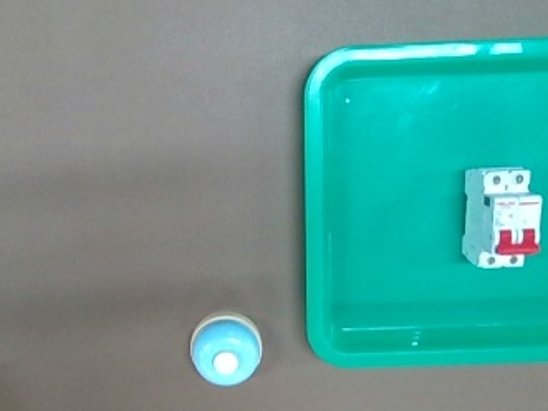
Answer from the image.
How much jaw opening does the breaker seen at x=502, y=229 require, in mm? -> It measures about 60 mm.
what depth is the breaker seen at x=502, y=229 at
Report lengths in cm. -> Around 48.2 cm.
